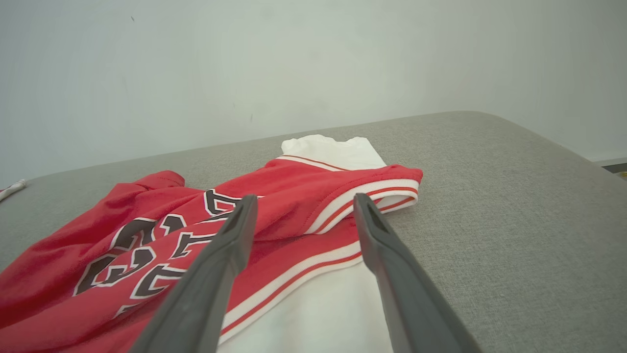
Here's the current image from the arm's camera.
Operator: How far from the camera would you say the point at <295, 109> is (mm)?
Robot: 576 mm
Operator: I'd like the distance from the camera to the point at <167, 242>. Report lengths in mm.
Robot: 195 mm
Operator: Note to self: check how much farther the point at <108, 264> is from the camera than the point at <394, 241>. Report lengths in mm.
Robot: 118 mm
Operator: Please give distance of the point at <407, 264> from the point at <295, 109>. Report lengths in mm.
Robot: 555 mm
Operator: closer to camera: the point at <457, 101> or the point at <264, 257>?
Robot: The point at <264, 257>
